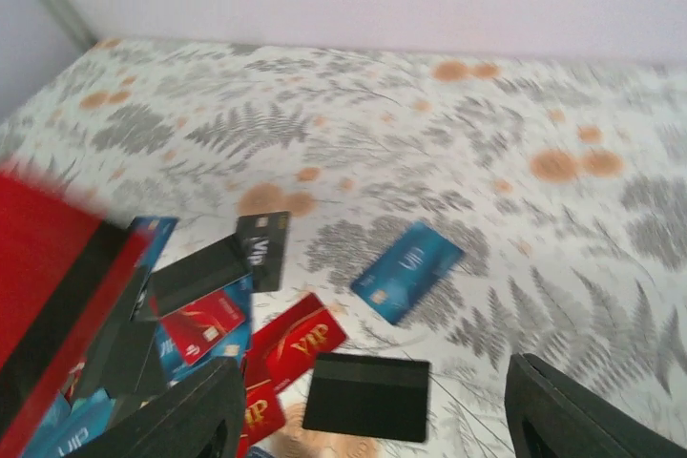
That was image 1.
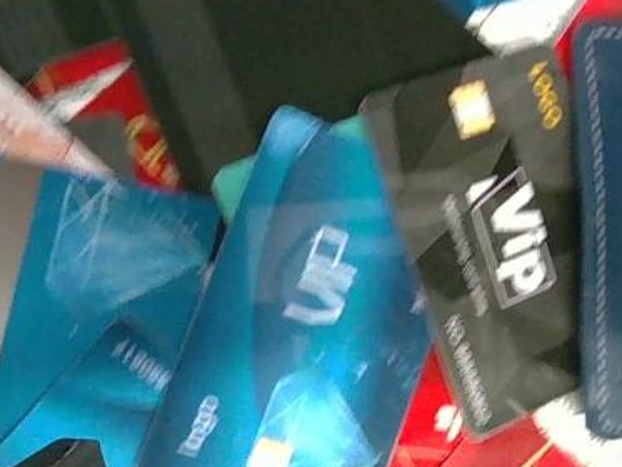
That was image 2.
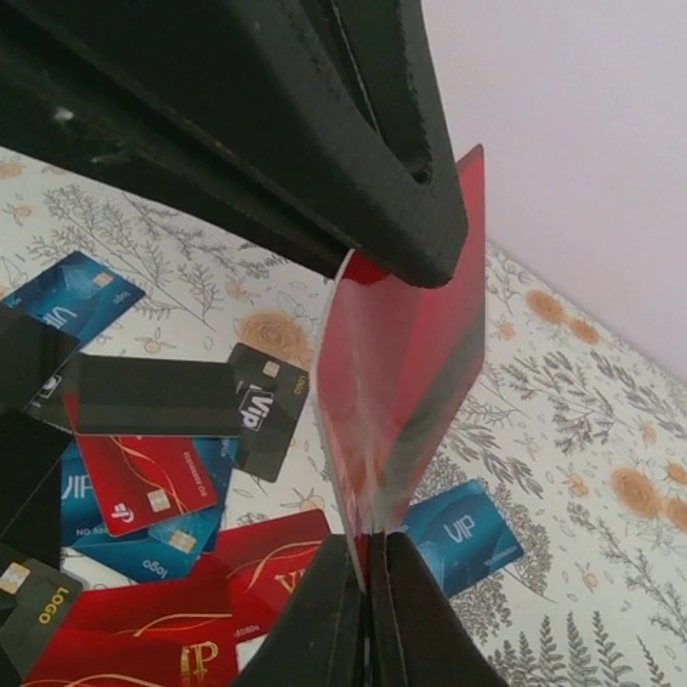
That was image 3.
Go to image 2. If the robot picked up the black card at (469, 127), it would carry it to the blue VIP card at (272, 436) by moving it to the left in the frame.
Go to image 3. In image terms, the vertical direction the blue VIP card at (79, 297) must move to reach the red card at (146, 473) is down.
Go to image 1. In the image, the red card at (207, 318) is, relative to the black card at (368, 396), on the left.
